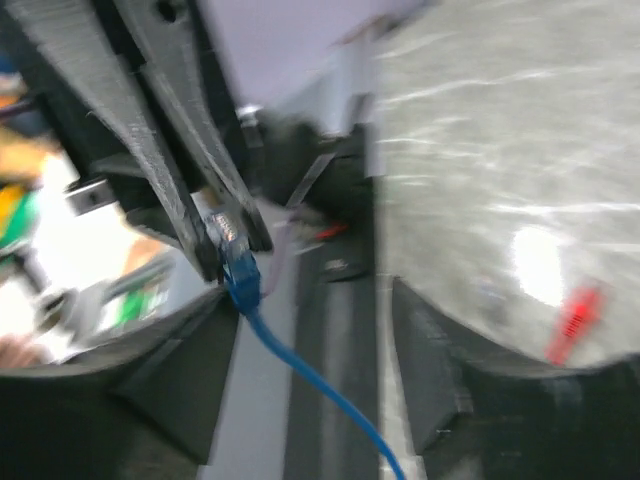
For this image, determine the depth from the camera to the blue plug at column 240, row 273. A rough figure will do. ~11 cm
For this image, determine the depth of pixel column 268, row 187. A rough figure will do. ~36 cm
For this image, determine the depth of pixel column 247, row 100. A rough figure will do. ~73 cm
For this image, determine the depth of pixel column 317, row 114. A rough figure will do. ~60 cm
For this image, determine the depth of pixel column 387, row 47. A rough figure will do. ~53 cm
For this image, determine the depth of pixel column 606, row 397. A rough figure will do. ~4 cm
